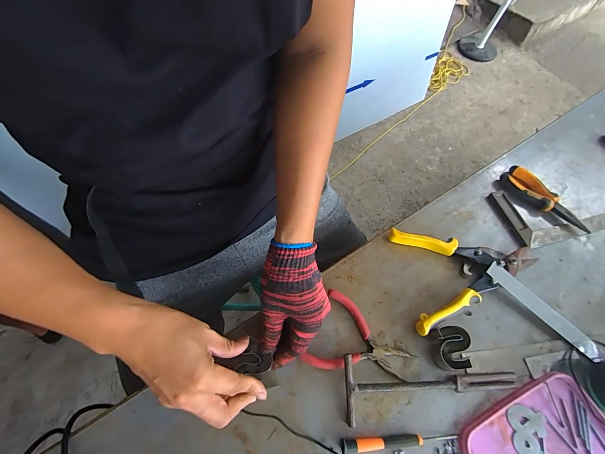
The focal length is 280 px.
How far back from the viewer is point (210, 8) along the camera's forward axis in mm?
199

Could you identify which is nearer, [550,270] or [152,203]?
[152,203]

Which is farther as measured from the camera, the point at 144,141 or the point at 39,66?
the point at 144,141

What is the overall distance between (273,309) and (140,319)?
0.13 meters

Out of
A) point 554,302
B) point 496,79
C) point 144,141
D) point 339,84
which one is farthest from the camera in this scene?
point 496,79

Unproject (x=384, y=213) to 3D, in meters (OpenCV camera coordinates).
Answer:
(0.400, -0.066, 1.383)

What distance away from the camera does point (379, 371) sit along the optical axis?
1.219 ft

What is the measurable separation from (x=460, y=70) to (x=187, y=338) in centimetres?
236.7

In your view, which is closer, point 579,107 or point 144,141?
point 144,141

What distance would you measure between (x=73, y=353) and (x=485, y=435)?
1275 millimetres

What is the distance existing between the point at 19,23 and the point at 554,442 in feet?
2.07

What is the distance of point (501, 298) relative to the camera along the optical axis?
43.5 centimetres

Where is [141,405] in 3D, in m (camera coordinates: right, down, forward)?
(-0.193, 0.214, 0.345)

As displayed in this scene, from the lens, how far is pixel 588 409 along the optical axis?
0.36 metres

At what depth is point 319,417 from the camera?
1.140ft

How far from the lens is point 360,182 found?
1.49m

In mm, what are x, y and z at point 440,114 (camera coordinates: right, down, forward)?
(853, -696, 1739)

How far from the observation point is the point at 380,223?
4.454 ft

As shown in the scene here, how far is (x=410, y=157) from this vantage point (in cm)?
158.1

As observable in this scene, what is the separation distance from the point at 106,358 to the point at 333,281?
1.06 meters

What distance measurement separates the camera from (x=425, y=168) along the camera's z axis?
5.049 feet

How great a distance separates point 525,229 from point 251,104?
0.49 meters

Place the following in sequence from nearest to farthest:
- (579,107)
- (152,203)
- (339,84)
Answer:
(339,84), (152,203), (579,107)
